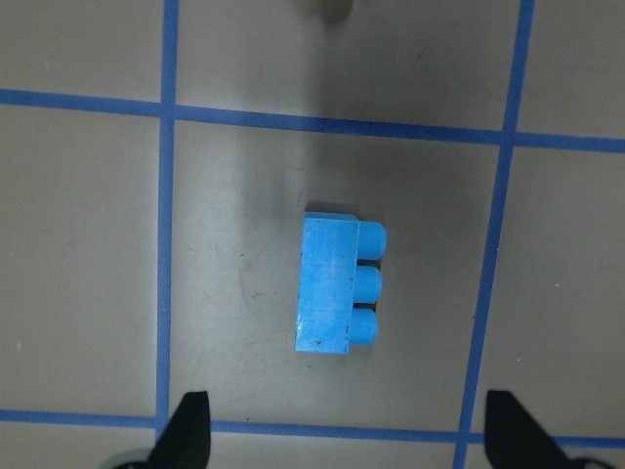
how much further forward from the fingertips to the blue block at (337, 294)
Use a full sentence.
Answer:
The blue block at (337, 294) lies ahead of the gripper tips, along the gripper axis, by 0.151 m.
